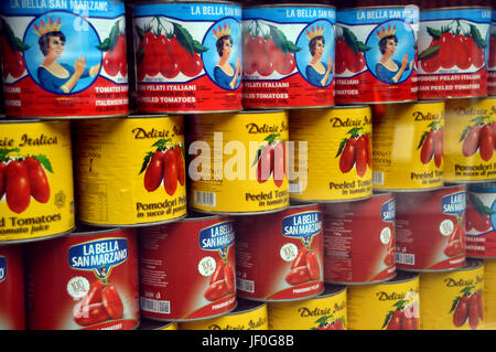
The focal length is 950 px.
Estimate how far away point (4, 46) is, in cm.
122.4
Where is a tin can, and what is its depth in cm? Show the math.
Pixel: (84, 281)
Edges: (27, 297), (137, 267)
Size in the image = sqrt((137 - 27)^2 + (297 - 267)^2) = 114 px
Physical size: about 15.4 cm
Depth = focal length * physical size / size in the image = 950 * 15.4 / 114 = 128.3 cm
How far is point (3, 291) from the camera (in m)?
1.240
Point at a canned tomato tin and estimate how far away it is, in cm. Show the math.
Pixel: (130, 170)
Edges: (78, 201), (183, 139)
Size in the image = sqrt((183 - 78)^2 + (201 - 139)^2) = 122 px
Physical size: about 16.6 cm
Depth = focal length * physical size / size in the image = 950 * 16.6 / 122 = 129.3 cm
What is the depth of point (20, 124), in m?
1.203
